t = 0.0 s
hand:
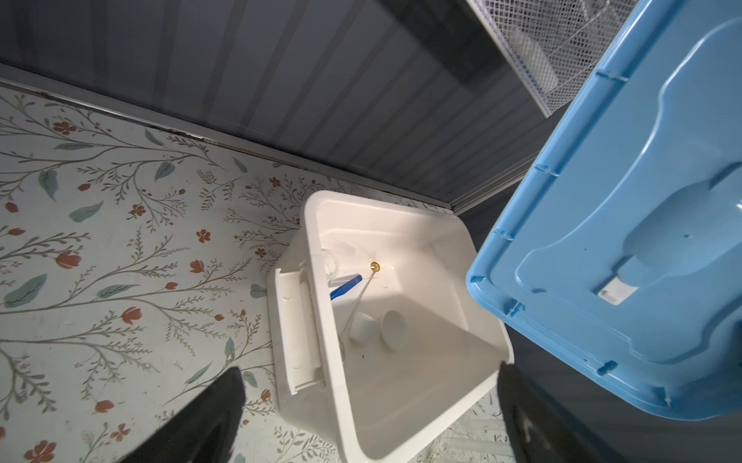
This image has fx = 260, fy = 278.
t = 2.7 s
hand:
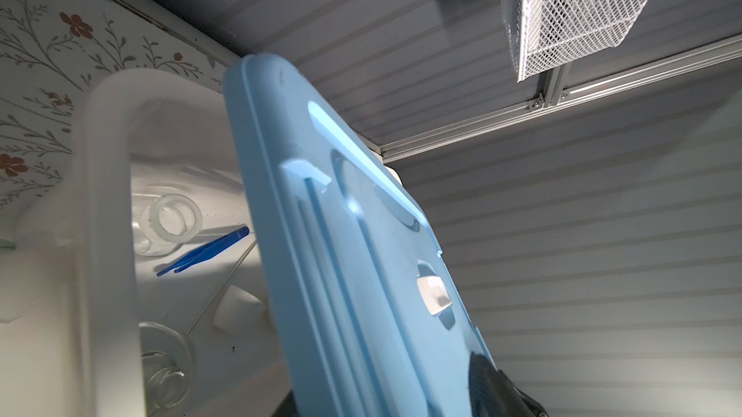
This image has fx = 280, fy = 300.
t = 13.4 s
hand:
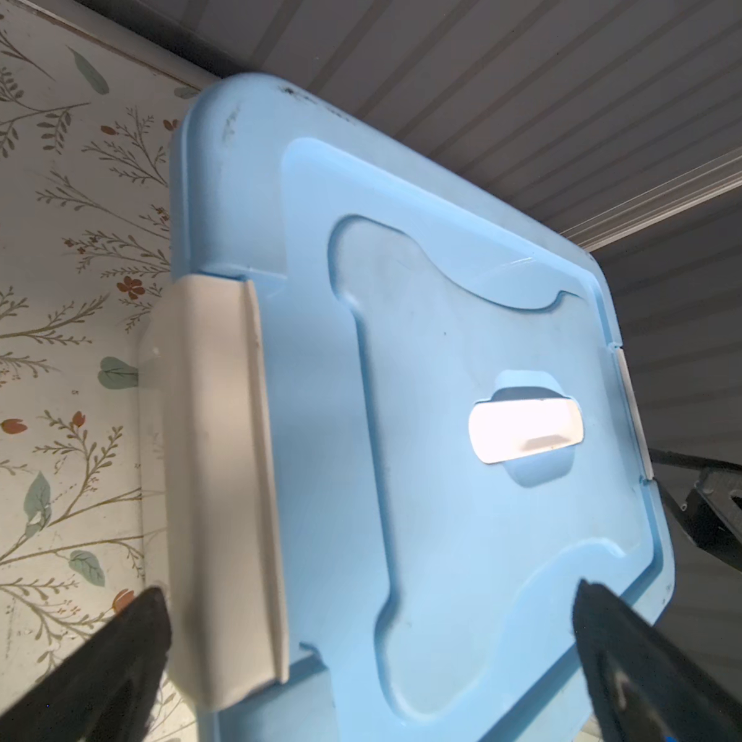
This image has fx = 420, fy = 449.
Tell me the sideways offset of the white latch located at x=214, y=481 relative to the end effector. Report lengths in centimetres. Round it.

4 cm to the left

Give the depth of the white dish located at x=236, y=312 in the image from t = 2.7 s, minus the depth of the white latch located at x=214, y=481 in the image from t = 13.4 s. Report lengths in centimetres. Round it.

20 cm

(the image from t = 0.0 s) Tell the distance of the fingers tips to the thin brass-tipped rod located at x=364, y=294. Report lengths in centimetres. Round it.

about 39 cm

